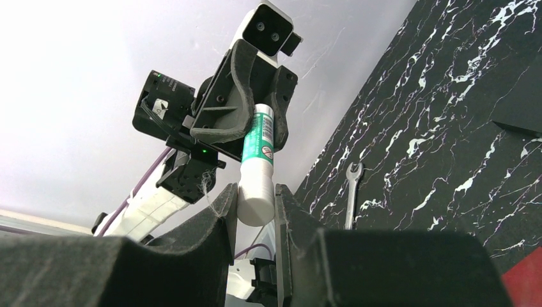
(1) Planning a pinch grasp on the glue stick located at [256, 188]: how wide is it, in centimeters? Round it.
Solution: approximately 2 centimeters
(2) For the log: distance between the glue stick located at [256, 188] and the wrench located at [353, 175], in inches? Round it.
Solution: approximately 21 inches
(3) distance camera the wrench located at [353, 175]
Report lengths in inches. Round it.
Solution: approximately 25 inches
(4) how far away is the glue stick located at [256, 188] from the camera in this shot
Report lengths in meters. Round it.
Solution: approximately 0.14 meters
